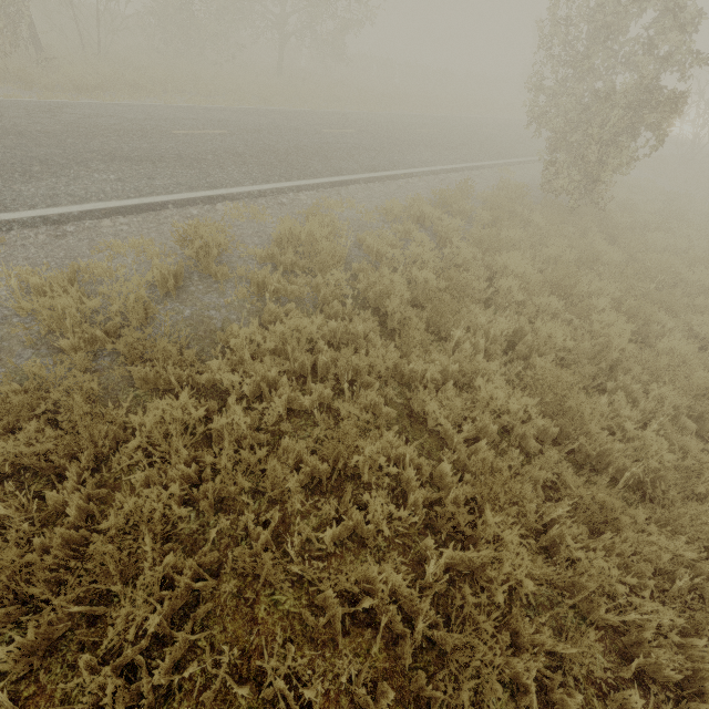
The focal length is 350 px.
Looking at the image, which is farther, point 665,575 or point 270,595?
point 665,575

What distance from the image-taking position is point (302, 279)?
5328mm

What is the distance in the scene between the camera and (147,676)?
224cm

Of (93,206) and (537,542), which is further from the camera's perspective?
(93,206)

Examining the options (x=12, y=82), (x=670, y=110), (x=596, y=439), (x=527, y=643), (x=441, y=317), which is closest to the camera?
(x=527, y=643)

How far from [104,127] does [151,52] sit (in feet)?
45.0

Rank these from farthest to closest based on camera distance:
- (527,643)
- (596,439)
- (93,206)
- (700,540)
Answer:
(93,206) → (596,439) → (700,540) → (527,643)

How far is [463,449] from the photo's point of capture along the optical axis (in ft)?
12.0

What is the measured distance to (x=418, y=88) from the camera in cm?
2739

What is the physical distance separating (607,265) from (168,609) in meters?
9.80

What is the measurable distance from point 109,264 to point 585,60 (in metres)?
12.5

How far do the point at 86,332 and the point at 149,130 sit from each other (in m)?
7.74

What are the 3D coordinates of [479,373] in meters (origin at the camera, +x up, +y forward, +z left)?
(-0.25, 4.62, -1.62)

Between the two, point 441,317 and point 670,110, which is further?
point 670,110

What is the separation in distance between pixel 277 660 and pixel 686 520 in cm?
388

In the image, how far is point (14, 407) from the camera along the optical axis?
3102 mm

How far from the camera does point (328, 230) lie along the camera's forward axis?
6.49 meters

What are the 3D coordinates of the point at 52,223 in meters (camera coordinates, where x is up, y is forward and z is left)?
(2.05, 5.55, 4.72)

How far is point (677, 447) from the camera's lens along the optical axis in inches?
161

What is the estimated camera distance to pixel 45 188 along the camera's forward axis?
6012 millimetres

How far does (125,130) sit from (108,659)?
34.8ft

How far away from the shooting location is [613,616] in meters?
2.71

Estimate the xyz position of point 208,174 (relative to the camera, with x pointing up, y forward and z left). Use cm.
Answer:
(391, 769, 316)
